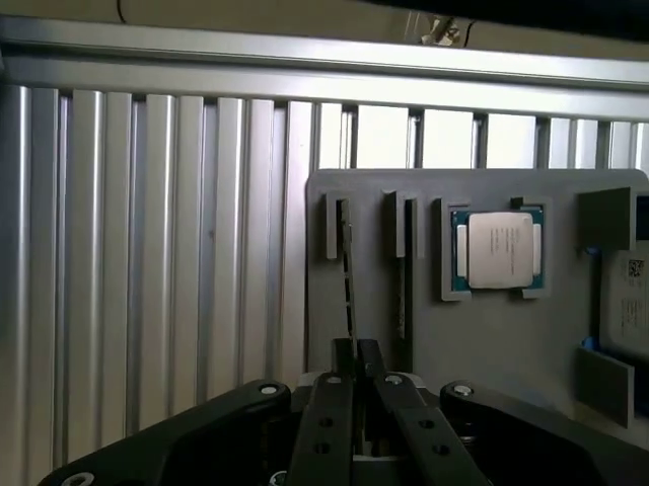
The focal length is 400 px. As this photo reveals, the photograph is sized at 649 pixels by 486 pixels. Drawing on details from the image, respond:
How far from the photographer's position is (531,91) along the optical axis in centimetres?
24.5

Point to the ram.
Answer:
(351,273)

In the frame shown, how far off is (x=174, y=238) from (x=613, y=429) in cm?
28.9

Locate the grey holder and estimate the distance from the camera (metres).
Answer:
(488,345), 0.237 metres

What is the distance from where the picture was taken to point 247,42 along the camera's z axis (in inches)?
9.03

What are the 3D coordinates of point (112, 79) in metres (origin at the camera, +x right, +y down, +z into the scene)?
(-0.122, -0.097, 0.228)

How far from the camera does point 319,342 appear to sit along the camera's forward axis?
0.232 m

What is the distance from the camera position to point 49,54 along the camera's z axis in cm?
22.6

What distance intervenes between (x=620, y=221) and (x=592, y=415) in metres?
0.121

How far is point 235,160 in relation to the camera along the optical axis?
23.3 cm

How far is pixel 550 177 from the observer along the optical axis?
0.239 meters

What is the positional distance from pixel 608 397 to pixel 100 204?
11.91 inches

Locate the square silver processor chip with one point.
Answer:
[496, 248]

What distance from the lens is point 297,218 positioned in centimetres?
23.5

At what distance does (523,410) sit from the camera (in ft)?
0.306

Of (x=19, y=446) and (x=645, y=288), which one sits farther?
(x=19, y=446)

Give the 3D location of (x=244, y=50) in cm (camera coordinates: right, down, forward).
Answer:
(-4.5, -11.4, 22.9)

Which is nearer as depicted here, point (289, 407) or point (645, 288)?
point (289, 407)

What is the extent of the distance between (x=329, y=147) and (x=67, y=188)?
15.2 centimetres

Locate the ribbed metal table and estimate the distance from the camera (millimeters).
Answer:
(152, 254), 230 millimeters
